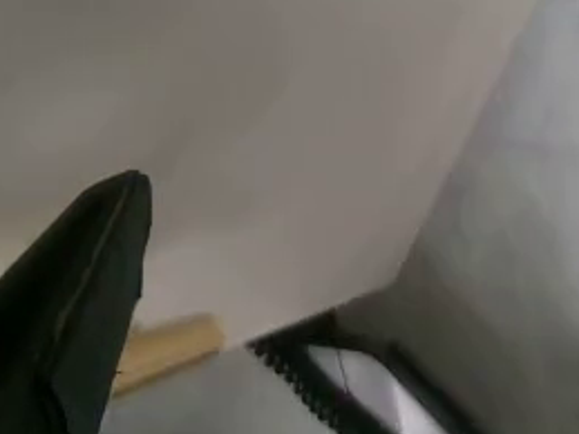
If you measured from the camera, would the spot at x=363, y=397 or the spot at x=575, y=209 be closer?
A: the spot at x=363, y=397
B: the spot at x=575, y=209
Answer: A
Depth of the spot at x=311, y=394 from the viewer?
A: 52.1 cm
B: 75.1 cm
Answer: A
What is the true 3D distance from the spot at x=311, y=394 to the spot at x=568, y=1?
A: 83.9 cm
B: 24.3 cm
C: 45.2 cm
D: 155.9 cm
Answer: C
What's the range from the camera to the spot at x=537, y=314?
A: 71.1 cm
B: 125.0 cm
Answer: A
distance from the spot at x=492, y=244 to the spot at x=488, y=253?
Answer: 1.0 cm
